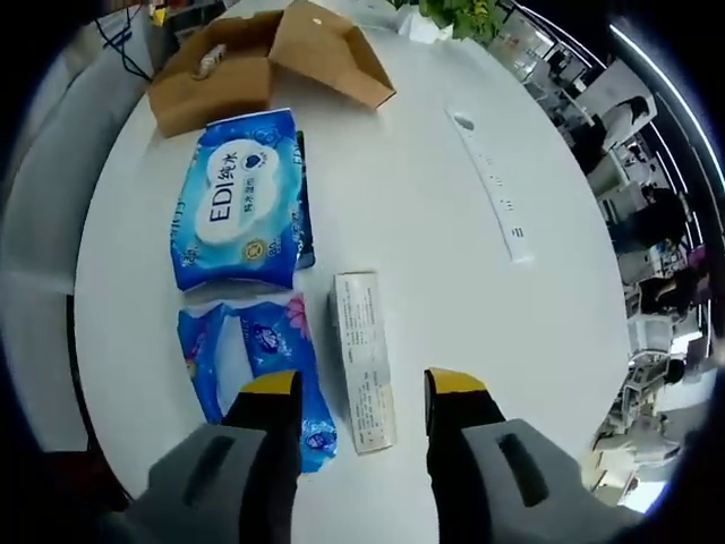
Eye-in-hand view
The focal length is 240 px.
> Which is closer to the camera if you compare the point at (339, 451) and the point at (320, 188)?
The point at (339, 451).
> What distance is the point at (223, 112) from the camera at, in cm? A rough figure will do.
Roughly 21cm.
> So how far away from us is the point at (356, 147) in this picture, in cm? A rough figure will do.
Roughly 25cm.
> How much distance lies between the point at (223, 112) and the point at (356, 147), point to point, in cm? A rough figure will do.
Roughly 17cm.
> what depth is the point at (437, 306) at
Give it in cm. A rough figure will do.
Roughly 22cm.
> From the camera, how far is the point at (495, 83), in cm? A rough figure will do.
Roughly 49cm.
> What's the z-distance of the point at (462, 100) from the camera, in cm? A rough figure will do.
Roughly 37cm.
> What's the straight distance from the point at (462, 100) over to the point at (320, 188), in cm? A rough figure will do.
Roughly 39cm.
